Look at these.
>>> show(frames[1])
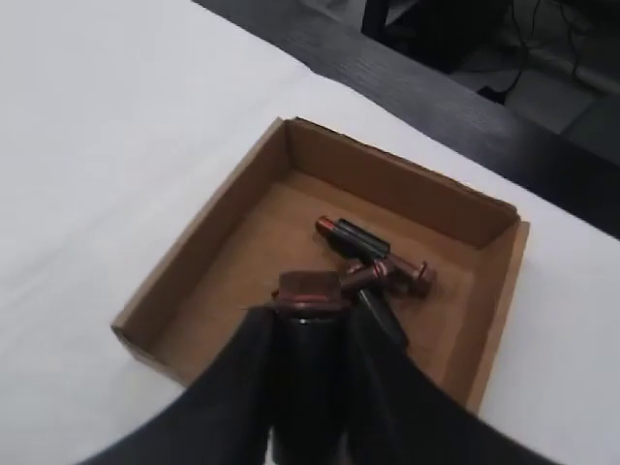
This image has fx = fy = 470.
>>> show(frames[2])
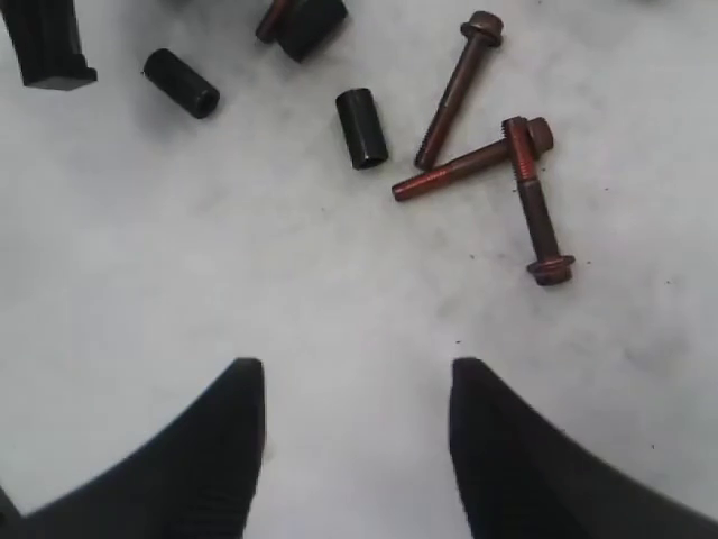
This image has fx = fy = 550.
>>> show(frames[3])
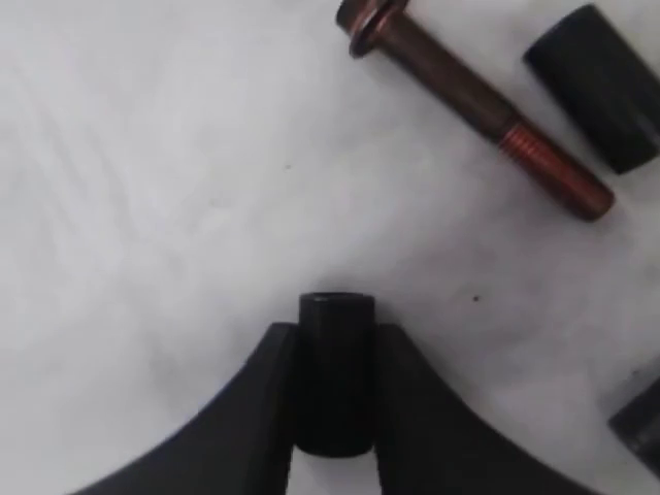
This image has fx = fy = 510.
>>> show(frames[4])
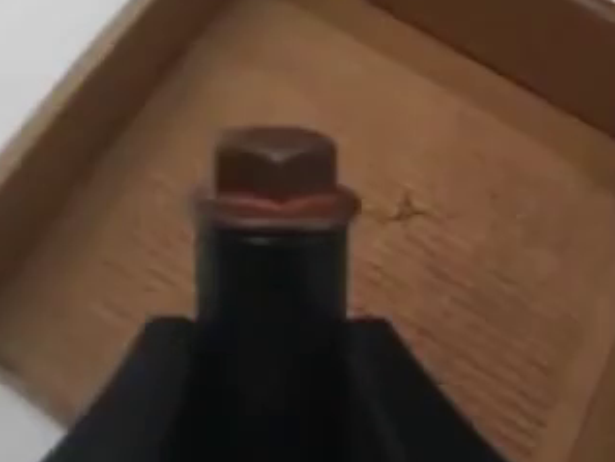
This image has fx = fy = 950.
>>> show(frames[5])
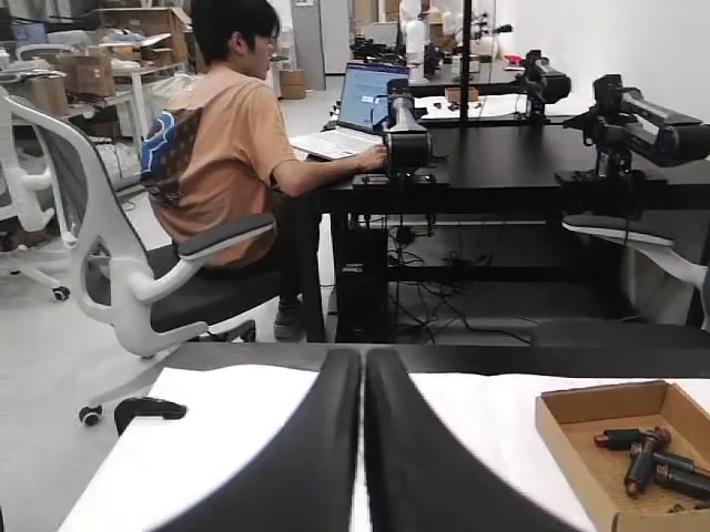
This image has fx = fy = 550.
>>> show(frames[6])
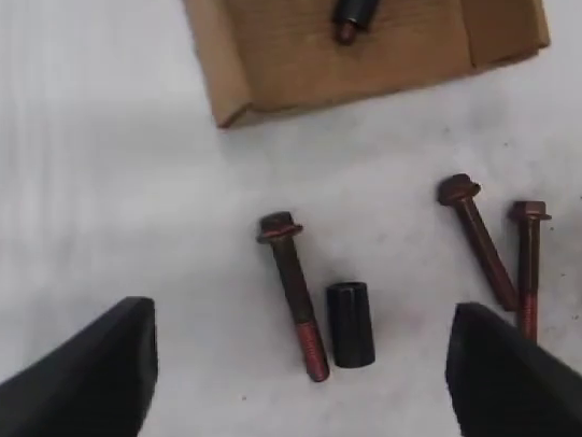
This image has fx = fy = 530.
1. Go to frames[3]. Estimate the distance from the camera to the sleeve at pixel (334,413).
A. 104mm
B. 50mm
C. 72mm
A
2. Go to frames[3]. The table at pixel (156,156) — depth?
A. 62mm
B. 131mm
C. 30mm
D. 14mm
B
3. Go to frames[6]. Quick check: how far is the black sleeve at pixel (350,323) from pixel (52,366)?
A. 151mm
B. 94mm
A
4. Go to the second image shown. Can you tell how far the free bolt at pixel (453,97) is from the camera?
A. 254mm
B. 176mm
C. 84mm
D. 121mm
A
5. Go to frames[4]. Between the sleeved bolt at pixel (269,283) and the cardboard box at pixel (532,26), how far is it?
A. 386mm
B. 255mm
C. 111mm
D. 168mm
D
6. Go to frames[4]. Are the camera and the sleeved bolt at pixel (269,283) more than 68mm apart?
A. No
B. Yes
B
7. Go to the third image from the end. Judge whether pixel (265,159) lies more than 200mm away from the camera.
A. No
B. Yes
A
